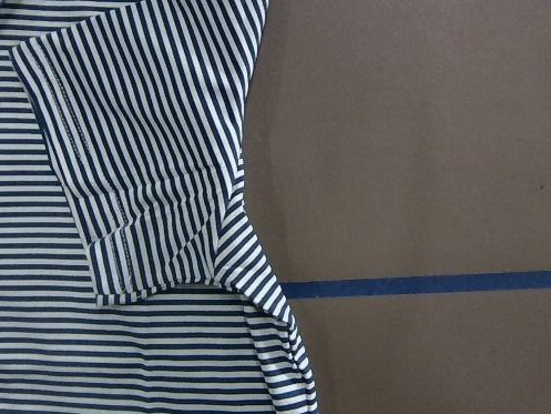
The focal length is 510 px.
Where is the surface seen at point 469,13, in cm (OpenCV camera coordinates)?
(11.1, -11.0, 28.4)

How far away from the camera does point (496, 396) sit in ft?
0.943

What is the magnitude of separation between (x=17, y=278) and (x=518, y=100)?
30.8 cm

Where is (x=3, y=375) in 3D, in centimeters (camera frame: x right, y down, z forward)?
(-16.0, 9.9, 31.2)

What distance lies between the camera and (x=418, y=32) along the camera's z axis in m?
0.288

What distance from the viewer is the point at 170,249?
0.298 m

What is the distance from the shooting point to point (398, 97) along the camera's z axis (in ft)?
0.950

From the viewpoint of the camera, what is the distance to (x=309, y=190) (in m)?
0.297

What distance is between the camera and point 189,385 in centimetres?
30.0

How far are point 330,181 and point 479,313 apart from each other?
11.2 centimetres

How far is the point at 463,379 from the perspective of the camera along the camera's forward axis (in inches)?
11.39

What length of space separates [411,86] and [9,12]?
24.5cm

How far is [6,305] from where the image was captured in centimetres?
31.1

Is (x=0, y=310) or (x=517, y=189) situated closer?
(x=517, y=189)

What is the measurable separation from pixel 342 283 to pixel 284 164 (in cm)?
7.6

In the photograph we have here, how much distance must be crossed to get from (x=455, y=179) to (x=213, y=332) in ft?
0.535

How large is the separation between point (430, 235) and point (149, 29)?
0.202m

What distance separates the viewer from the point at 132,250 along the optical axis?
298 millimetres

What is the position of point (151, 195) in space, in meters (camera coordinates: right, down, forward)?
(-0.071, -0.006, 0.297)

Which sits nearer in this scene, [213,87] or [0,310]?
[213,87]
